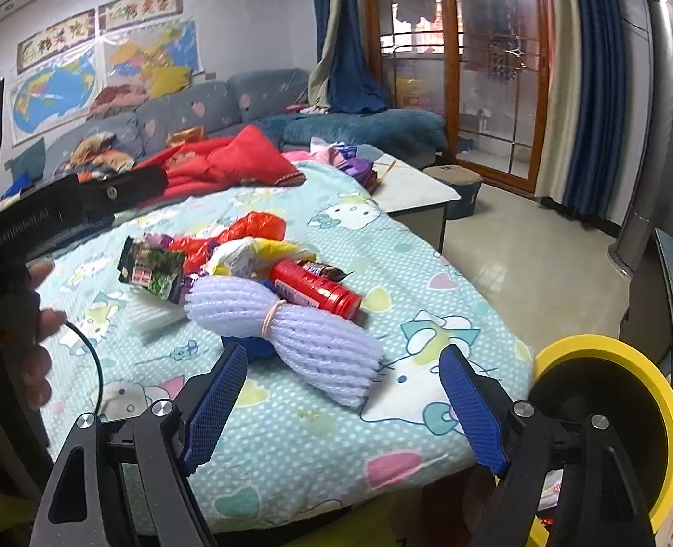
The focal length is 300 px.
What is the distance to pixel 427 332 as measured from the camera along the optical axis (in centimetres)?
22.2

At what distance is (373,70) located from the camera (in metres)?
2.28

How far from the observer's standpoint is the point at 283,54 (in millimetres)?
2649

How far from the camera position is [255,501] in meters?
0.14

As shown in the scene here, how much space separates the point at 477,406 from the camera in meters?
0.08

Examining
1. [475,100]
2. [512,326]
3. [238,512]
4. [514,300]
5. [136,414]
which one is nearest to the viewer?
[238,512]

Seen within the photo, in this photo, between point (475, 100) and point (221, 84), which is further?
point (221, 84)

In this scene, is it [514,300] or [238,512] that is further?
[514,300]

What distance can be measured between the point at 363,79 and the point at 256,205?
7.830 feet

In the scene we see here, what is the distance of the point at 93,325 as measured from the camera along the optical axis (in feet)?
0.85

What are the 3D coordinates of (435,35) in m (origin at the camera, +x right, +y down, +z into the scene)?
(0.807, -1.973, 1.760)

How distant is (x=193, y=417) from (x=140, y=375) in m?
0.19

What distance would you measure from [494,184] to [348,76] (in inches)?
60.60

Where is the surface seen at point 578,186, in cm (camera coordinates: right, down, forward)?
(149.3, -53.6, 131.0)

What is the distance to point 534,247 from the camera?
1289mm

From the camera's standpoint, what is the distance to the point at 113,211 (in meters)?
0.10

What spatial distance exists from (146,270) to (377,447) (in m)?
0.25

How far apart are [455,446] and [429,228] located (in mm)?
788

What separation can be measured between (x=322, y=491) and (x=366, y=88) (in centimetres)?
272.7

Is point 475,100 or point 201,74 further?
point 201,74

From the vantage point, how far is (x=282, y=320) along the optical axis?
191 mm

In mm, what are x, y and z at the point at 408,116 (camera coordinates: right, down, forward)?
(498, -1101, 1823)

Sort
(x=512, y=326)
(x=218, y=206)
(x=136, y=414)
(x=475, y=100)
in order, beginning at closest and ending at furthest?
(x=136, y=414)
(x=218, y=206)
(x=512, y=326)
(x=475, y=100)
